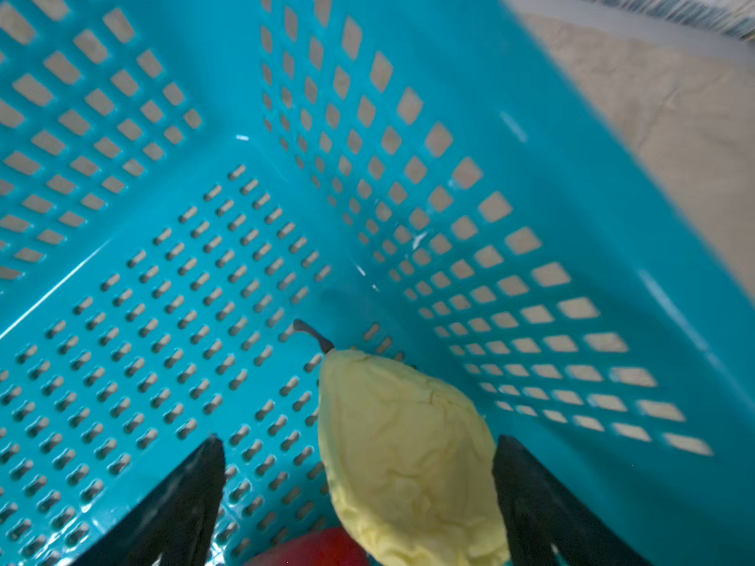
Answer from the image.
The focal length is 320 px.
Align with the pale yellow-green fruit at x=402, y=465: left or right? Right
Determine the vertical component, in the gripper camera image, of the pale yellow-green fruit at x=402, y=465's offset from the gripper's pointing line. (in m) 0.009 meters down
